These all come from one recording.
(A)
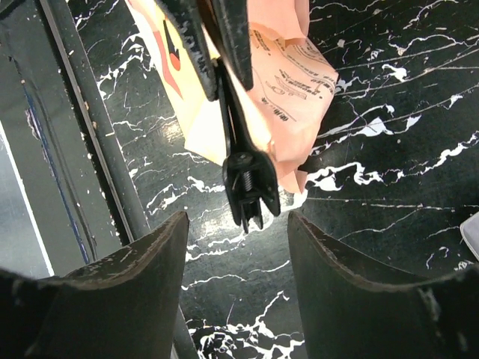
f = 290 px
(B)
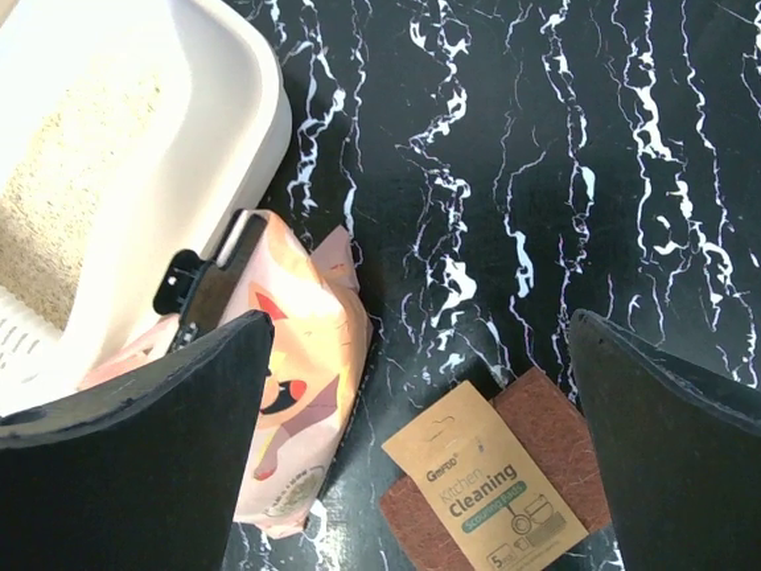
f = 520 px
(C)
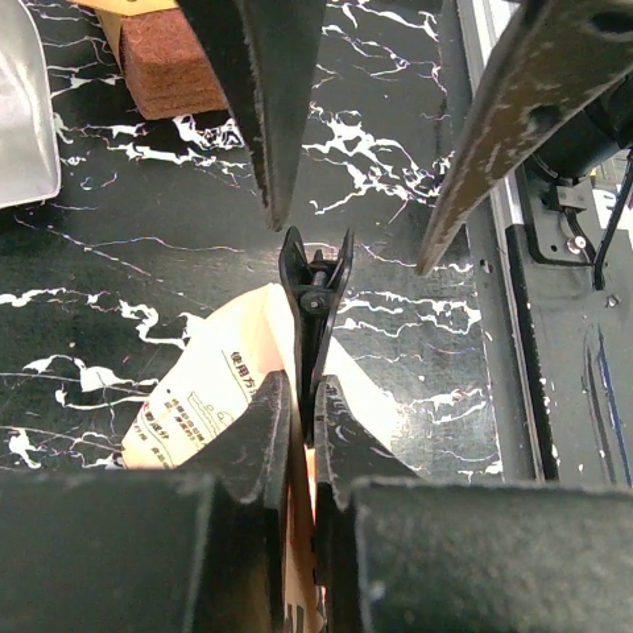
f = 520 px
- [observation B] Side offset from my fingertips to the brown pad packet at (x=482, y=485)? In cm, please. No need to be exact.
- Just about 4 cm right.
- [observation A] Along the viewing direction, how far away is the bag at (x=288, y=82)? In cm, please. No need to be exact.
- It's about 17 cm away.
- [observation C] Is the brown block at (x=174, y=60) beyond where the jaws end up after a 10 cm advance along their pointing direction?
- yes
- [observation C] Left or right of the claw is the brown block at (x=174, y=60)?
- I'm going with left.
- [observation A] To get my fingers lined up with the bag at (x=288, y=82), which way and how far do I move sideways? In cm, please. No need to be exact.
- Approximately 3 cm right.
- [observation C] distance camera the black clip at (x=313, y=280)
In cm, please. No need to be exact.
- 17 cm.
